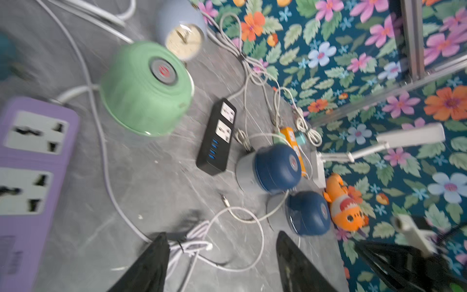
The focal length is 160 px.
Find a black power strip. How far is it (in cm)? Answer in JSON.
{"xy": [213, 155], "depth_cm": 28.5}
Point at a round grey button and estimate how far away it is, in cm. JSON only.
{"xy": [163, 70], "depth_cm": 16.1}
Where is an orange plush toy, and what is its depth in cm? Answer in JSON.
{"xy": [346, 211], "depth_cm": 61.2}
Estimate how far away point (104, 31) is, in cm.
25.0
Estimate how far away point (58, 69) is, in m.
0.20
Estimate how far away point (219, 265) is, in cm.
26.2
